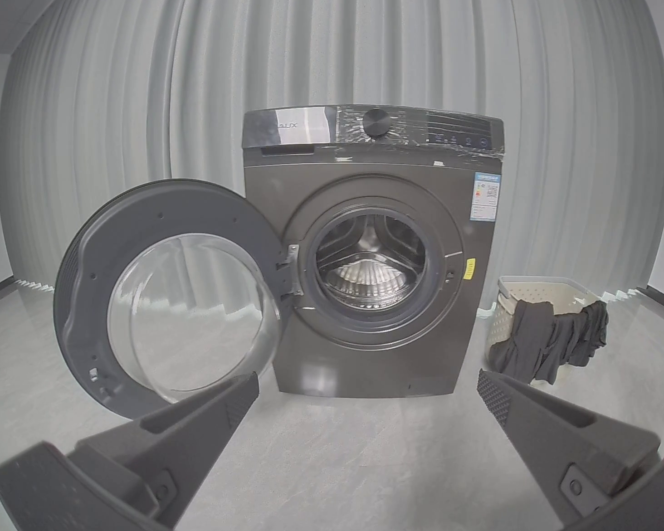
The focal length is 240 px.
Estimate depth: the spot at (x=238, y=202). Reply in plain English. The spot at (x=238, y=202) sits 41.2 cm from the camera.
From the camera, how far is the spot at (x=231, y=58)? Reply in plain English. Seen from the camera, the spot at (x=231, y=58) lies at a depth of 80.4 cm.
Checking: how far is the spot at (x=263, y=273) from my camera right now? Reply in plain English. Looking through the camera, the spot at (x=263, y=273) is about 48.7 cm away.
